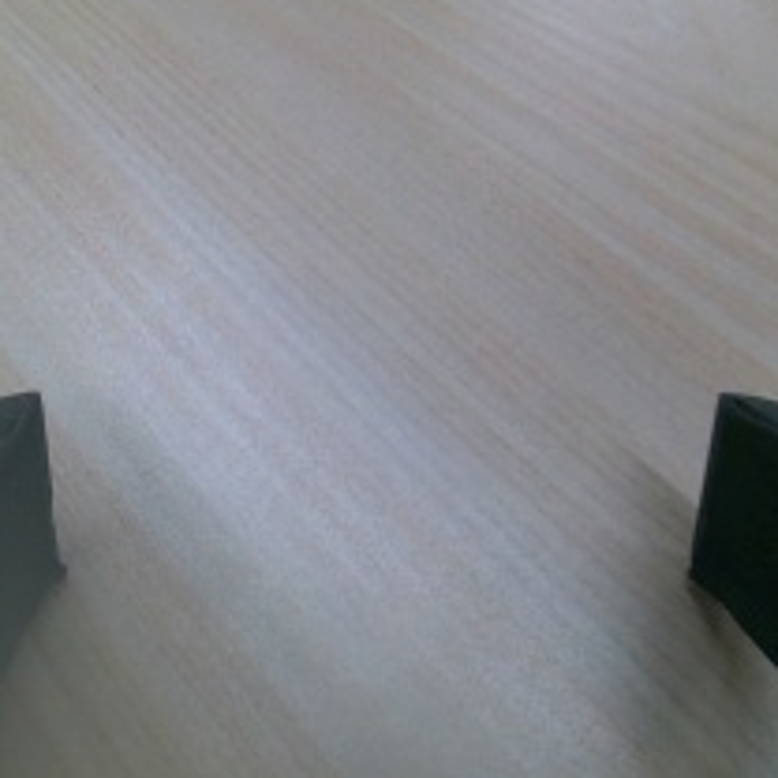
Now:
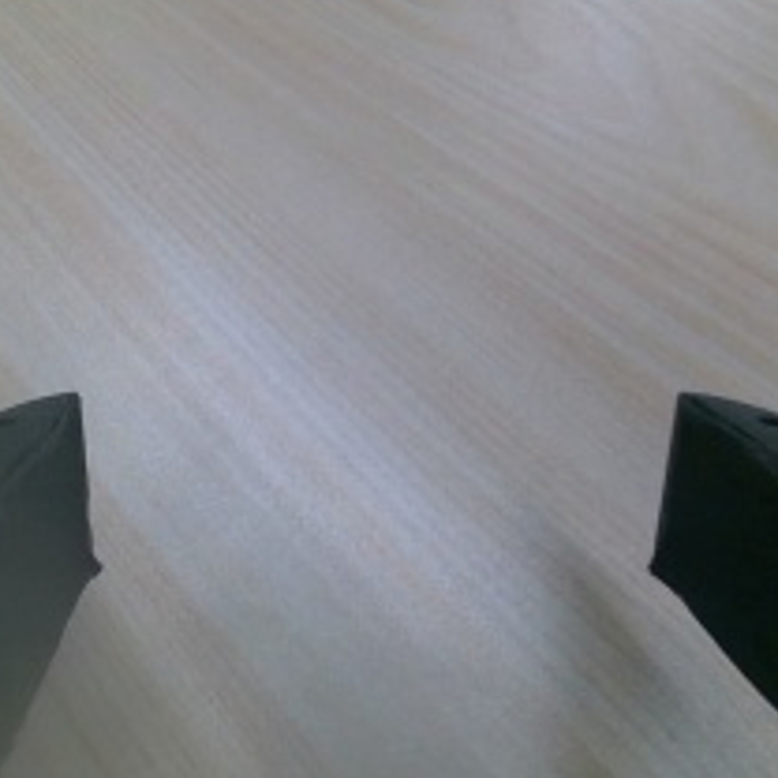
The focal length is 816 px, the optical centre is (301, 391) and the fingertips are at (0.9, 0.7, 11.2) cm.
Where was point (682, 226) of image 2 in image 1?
[712, 139]
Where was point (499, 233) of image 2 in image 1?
[508, 145]
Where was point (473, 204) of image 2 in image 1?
[478, 113]
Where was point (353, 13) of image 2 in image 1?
out of view
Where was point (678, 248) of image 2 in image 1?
[708, 163]
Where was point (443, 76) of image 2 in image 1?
out of view
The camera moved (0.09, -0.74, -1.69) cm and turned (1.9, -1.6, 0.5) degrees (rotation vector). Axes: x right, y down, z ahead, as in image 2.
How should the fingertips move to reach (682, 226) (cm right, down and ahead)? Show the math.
In image 1: (712, 139)
Lens distortion: small
Corrected for the turn = (712, 139) rotated by (-1.9, 1.6, -0.5) degrees = (735, 161)
Parallax in y = 161 - 226 = -65 px
Pixels from centre = 161 - 391 = -230 px
Depth = (focal length · move down - pixels from centre · move ahead) / parallax = (816 · (-0.74) - (-230) · (-1.69)) / (-65) = (-603.84 - 388.7) / (-65) = -992.54 / (-65) = 15.3 cm
Right of the camera = (x - centre x) · depth / focal length = (682 - 301) · 15.3 / 816 = 7.1 cm
Down from the camera = (y - centre y) · depth / focal length = (226 - 391) · 15.3 / 816 = -3.1 cm
Offset = (right, down, depth) - fingertips = (7.1, -3.1, 15.3) - (0.9, 0.7, 11.2) = (6.2, -3.8, 4.1) cm
Is that point where the fingertips would close? no
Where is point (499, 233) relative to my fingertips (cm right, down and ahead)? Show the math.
In image 1: (508, 145)
Lens distortion: small
Corrected for the turn = (508, 145) rotated by (-1.9, 1.6, -0.5) degrees = (528, 171)
Parallax in y = 171 - 233 = -62 px
Pixels from centre = 171 - 391 = -220 px
Depth = (focal length · move down - pixels from centre · move ahead) / parallax = (816 · (-0.74) - (-220) · (-1.69)) / (-62) = (-603.84 - 371.8) / (-62) = -975.64 / (-62) = 15.7 cm
Right of the camera = (x - centre x) · depth / focal length = (499 - 301) · 15.7 / 816 = 3.8 cm
Down from the camera = (y - centre y) · depth / focal length = (233 - 391) · 15.7 / 816 = -3.0 cm
Offset = (right, down, depth) - fingertips = (3.8, -3.0, 15.7) - (0.9, 0.7, 11.2) = (2.9, -3.7, 4.5) cm
Is that point where the fingertips would close? no
